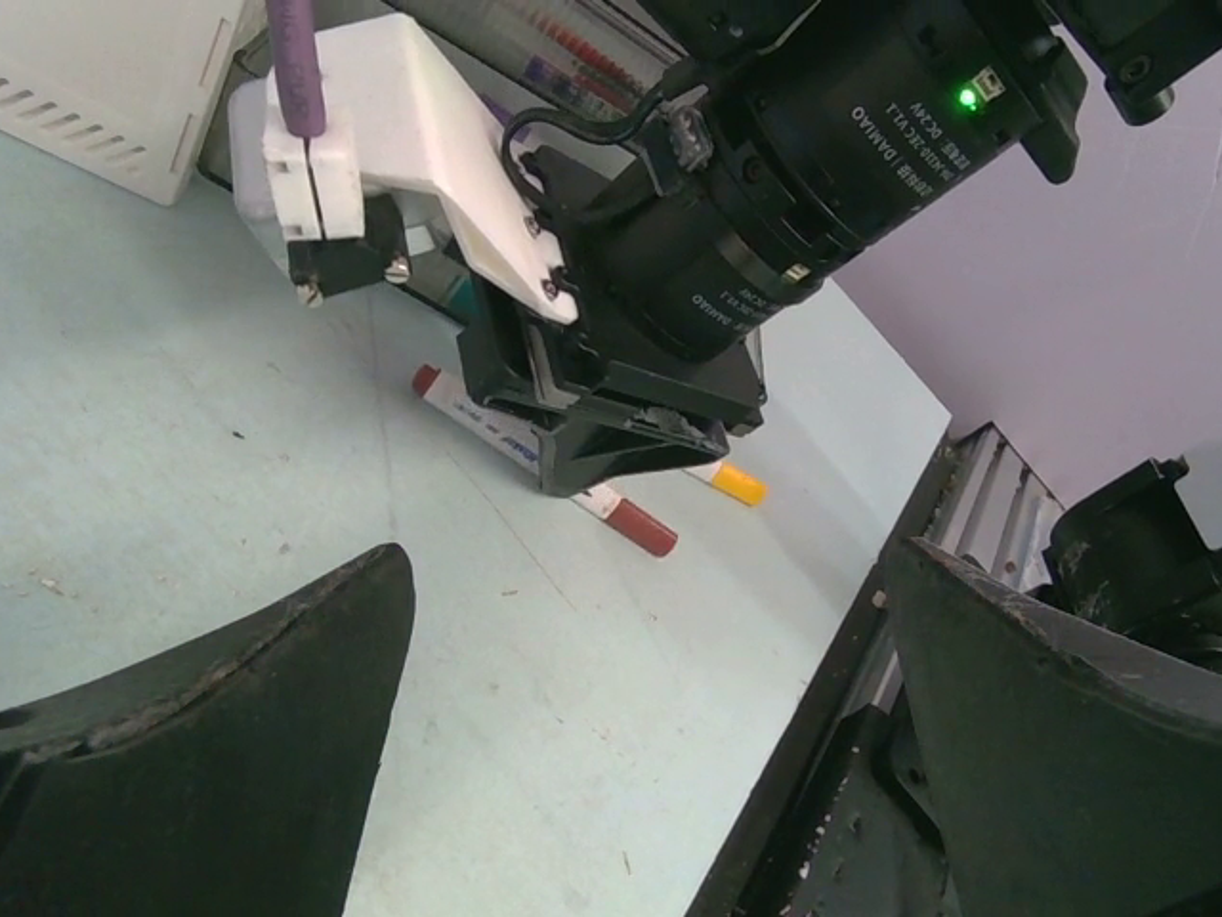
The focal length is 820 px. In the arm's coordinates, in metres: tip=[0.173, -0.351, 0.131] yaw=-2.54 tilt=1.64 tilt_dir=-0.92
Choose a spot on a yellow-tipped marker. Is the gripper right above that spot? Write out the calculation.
Yellow-tipped marker: at (732, 482)
Where the gripper would land: (370, 786)
Offset right in the image ≈ 0.131 m
Offset up in the image ≈ 0.175 m
Image right, in the arm's axes = (cos(yaw), sin(yaw)) = (cos(-2.54), sin(-2.54)) = (-0.824, -0.566)
Image up, in the arm's axes = (-sin(yaw), cos(yaw)) = (0.566, -0.824)
Move = offset right × image right + offset up × image up = 0.131 × (-0.824, -0.566) + 0.175 × (0.566, -0.824) = (-0.009, -0.218) m
Target = tip + move = (0.173, -0.351) + (-0.009, -0.218) = (0.164, -0.569) m
Length of the move = √((-0.009)² + (-0.218)²) = 0.218 m
Lined up (within 0.02 m)? 0.218 ≥ 0.02, so no
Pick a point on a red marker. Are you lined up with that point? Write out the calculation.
Red marker: at (440, 383)
Where the gripper would land: (370, 786)
Offset right in the image ≈ -0.014 m, after correcting for the viewing angle (in raw pixels, the point is right of the landing spot)
Offset up in the image ≈ 0.149 m
Image right, in the arm's axes = (cos(yaw), sin(yaw)) = (cos(-2.54), sin(-2.54)) = (-0.824, -0.566)
Image up, in the arm's axes = (-sin(yaw), cos(yaw)) = (0.566, -0.824)
Move = offset right × image right + offset up × image up = -0.014 × (-0.824, -0.566) + 0.149 × (0.566, -0.824) = (0.096, -0.115) m
Target = tip + move = (0.173, -0.351) + (0.096, -0.115) = (0.269, -0.466) m
Length of the move = √(0.096² + (-0.115)²) = 0.150 m
Lined up (within 0.02 m)? 0.150 ≥ 0.02, so no
